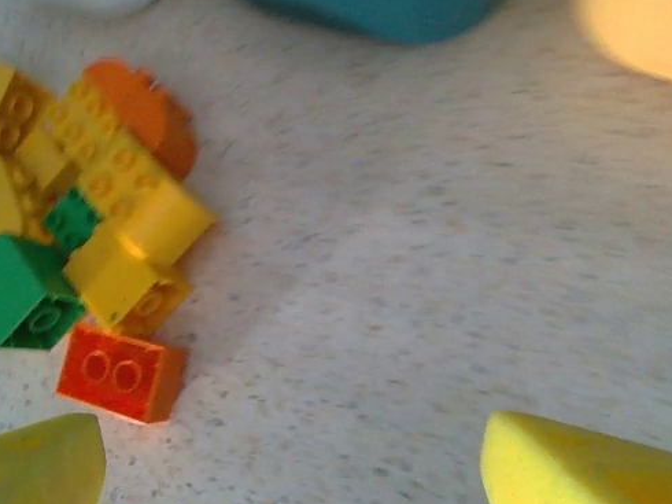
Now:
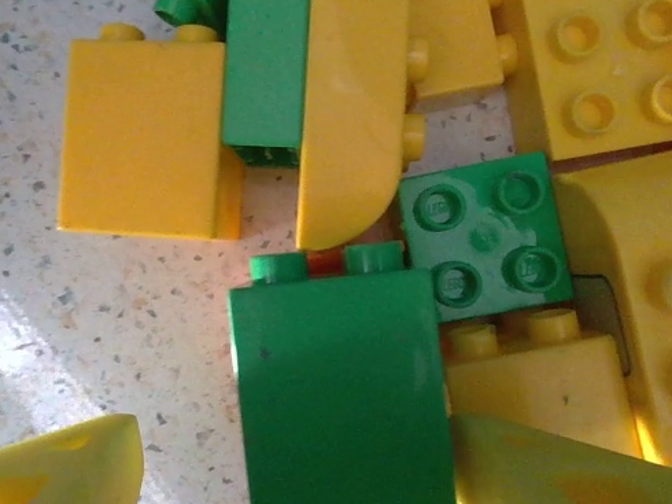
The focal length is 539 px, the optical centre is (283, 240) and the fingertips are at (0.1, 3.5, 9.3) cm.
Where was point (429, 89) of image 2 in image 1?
[44, 184]
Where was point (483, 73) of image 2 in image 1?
[56, 168]
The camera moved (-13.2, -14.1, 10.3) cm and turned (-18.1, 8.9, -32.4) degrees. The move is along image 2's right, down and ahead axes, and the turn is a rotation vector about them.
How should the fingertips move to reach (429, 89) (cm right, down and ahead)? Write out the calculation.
In image 1: (44, 184)
Lens distortion: small
Corrected for the turn = (44, 184) rotated by (18.1, -8.9, 32.4) degrees = (37, -185)
Disparity in x = 37 - 429 = -392 px
Pixels from centre = 37 - 283 = -246 px
Depth = (focal length * move right - pixels from centre * move ahead) / disparity = (539 * (-13.2) - (-246) * 10.3) / (-392) = (-7114.8 - (-2533.8)) / (-392) = -4581 / (-392) = 11.7 cm
Right of the camera = (x - centre x) * depth / focal length = (429 - 283) * 11.7 / 539 = 3.2 cm
Down from the camera = (y - centre y) * depth / focal length = (89 - 240) * 11.7 / 539 = -3.3 cm
Offset = (right, down, depth) - fingertips = (3.2, -3.3, 11.7) - (0.1, 3.5, 9.3) = (3.1, -6.8, 2.4) cm
Between the fingers? no
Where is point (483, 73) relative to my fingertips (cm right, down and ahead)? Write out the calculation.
In image 1: (56, 168)
Lens distortion: small
Corrected for the turn = (56, 168) rotated by (18.1, -8.9, 32.4) degrees = (59, -195)
Disparity in x = 59 - 483 = -424 px
Pixels from centre = 59 - 283 = -224 px
Depth = (focal length * move right - pixels from centre * move ahead) / disparity = (539 * (-13.2) - (-224) * 10.3) / (-424) = (-7114.8 - (-2307.2)) / (-424) = -4807.6 / (-424) = 11.3 cm
Right of the camera = (x - centre x) * depth / focal length = (483 - 283) * 11.3 / 539 = 4.2 cm
Down from the camera = (y - centre y) * depth / focal length = (73 - 240) * 11.3 / 539 = -3.5 cm
Offset = (right, down, depth) - fingertips = (4.2, -3.5, 11.3) - (0.1, 3.5, 9.3) = (4.1, -7.0, 2.0) cm
Between the fingers? no
